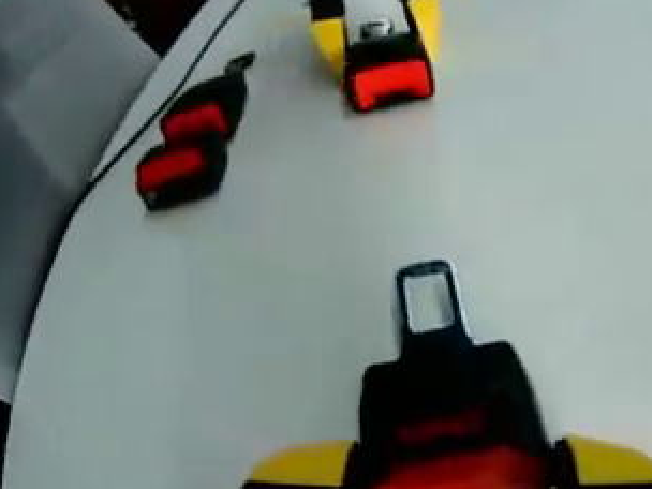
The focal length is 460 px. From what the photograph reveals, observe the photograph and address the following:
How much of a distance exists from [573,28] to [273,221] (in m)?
0.278

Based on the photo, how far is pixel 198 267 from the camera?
223 millimetres

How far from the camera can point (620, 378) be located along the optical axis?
0.122 metres

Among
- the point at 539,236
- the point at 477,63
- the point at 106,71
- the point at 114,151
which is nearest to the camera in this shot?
the point at 539,236

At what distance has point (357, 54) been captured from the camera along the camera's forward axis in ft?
0.884

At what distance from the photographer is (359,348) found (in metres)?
0.165

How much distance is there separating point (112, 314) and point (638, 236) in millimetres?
255

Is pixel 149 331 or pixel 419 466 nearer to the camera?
pixel 419 466

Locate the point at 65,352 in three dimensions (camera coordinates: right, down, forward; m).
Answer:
(-0.147, 0.057, 0.215)

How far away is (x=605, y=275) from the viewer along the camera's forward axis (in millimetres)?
149

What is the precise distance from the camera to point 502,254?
17.2 cm

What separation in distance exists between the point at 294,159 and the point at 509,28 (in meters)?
0.210

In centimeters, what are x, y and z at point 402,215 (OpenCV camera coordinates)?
(3.4, -1.3, 20.4)

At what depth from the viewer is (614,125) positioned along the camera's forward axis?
203 millimetres

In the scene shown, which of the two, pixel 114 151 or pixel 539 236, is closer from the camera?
pixel 539 236

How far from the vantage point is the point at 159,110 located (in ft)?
1.257

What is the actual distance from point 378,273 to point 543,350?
0.074 meters

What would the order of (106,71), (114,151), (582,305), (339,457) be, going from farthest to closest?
(106,71) → (114,151) → (582,305) → (339,457)

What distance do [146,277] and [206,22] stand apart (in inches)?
18.85

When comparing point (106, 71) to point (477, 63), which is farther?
point (106, 71)

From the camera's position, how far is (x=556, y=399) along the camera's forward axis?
0.415 ft

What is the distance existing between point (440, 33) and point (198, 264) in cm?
26.1

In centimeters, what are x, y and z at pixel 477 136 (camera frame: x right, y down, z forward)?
(7.9, -5.9, 22.7)
